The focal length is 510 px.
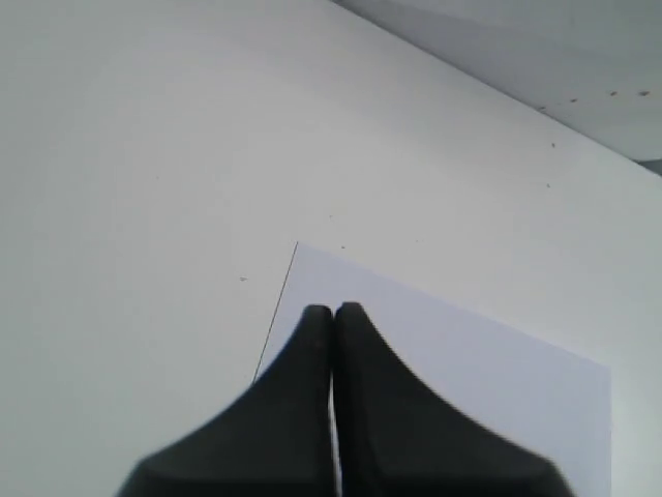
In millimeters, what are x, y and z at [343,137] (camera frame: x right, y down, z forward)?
(12, -74, 428)

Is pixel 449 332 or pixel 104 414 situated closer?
pixel 104 414

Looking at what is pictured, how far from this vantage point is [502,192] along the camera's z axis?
18.95 inches

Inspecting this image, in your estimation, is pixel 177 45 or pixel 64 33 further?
pixel 177 45

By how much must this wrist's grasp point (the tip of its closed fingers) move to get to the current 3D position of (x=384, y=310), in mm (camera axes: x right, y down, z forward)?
(40, 33, 269)

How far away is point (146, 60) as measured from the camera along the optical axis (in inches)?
14.93

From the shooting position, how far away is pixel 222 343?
1.094 feet

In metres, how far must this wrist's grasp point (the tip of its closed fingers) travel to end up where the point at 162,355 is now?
0.23

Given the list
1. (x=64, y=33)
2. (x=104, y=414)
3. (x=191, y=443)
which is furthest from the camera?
(x=64, y=33)

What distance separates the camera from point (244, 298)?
0.35 m

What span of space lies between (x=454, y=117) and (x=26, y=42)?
1.163ft

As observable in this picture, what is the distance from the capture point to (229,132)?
386 mm

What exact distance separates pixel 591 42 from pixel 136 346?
0.45 m

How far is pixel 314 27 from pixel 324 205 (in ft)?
0.56

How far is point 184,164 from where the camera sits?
0.36 metres

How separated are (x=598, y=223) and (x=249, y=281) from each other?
371 millimetres

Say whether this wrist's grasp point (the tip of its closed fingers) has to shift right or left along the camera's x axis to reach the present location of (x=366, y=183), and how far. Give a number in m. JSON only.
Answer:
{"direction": "right", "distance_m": 0.029}

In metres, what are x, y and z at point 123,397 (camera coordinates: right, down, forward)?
(-0.121, 0.100, 0.301)

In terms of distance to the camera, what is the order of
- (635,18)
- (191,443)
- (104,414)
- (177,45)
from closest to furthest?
(191,443), (104,414), (177,45), (635,18)

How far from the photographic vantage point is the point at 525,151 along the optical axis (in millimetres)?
514

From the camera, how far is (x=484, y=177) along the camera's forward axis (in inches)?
18.82

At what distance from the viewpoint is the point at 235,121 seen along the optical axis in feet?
1.28

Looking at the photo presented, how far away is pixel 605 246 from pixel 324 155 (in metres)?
0.31

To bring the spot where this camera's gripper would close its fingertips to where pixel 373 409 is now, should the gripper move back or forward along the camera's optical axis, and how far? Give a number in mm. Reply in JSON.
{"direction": "back", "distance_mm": 47}

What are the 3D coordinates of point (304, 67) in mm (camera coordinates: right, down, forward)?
(-21, -135, 436)

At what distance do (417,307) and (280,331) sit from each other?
11.5cm

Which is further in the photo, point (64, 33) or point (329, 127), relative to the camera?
point (329, 127)
